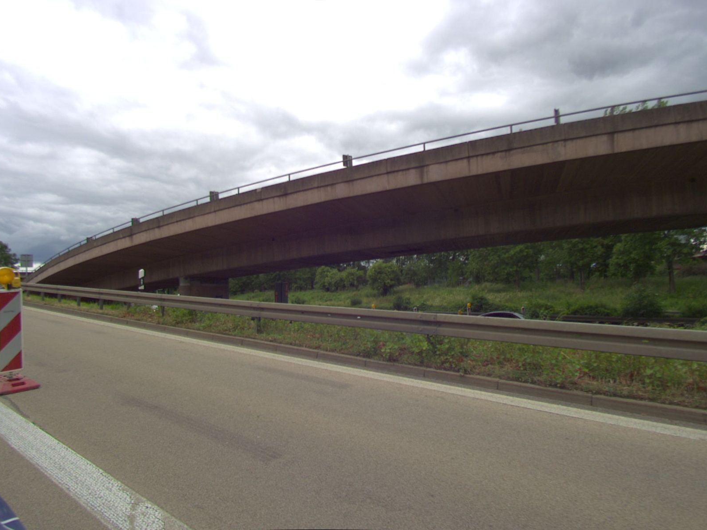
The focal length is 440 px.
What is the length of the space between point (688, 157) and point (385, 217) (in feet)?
36.8

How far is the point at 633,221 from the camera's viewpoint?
18.2 m

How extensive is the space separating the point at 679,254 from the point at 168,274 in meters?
41.0

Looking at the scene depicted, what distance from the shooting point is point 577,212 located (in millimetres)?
18412

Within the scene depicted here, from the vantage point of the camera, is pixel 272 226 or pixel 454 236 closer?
pixel 454 236

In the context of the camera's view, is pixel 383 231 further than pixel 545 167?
Yes

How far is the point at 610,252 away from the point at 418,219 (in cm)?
4212

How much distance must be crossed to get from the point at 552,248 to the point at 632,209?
125 feet

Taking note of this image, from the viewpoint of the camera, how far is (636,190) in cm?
1794

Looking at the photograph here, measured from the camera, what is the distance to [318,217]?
20566mm

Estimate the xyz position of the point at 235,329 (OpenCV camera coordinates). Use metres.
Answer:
(-2.56, 1.36, 9.40)

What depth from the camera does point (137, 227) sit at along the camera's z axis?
24625 mm

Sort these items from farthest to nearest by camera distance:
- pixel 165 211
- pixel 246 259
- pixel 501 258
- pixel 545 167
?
pixel 501 258 → pixel 246 259 → pixel 165 211 → pixel 545 167

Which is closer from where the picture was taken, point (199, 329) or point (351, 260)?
point (199, 329)

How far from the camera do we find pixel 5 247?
64.0 m

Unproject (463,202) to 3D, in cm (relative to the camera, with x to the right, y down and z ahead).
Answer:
(461, -258, 1901)

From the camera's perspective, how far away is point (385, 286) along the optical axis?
6418 cm

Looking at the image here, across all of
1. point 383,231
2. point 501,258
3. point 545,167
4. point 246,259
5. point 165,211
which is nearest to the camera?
point 545,167

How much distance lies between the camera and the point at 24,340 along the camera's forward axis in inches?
357

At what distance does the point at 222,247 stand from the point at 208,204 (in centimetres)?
533

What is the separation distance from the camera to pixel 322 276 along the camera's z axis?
79.4 m

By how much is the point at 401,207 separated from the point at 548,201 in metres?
5.95

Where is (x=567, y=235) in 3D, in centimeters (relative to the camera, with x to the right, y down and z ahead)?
(957, -129, 2053)
